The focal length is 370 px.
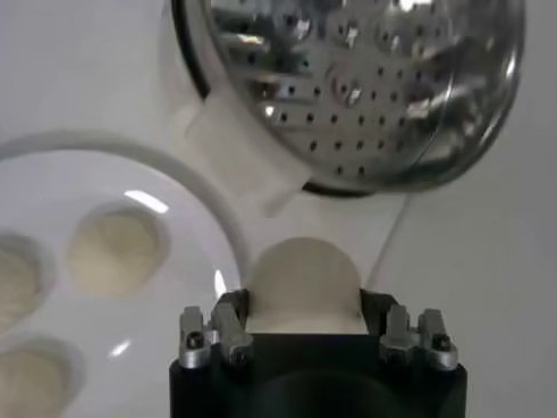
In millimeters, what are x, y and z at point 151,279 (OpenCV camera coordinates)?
(-139, 78, 410)

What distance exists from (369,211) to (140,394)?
1.226 ft

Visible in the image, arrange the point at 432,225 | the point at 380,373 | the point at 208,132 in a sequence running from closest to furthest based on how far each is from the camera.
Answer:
1. the point at 380,373
2. the point at 208,132
3. the point at 432,225

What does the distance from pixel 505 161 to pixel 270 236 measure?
1.261 ft

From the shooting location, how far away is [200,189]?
43.5 cm

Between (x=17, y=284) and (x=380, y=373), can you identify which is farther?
(x=17, y=284)

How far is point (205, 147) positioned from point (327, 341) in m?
0.33

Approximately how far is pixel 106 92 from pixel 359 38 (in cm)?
26.3

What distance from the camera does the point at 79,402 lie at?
382 mm

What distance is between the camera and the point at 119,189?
0.39 meters

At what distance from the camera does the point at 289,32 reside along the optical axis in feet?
1.05

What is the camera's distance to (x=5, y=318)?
1.162ft

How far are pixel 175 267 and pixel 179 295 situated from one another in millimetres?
33

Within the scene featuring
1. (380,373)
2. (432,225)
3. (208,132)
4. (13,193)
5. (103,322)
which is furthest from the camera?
(432,225)

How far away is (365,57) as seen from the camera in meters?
0.35

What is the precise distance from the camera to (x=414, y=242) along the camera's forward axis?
54.7cm

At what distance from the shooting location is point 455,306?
0.56 m

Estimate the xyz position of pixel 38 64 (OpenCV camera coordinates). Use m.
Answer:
(-0.235, -0.141, 0.366)

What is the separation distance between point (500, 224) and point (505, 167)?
0.295 feet

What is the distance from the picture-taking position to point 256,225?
46.7cm

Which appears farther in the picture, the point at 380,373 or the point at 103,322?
the point at 103,322

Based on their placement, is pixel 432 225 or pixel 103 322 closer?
pixel 103 322

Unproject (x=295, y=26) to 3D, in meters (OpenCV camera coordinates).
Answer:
(0.015, -0.159, 0.323)
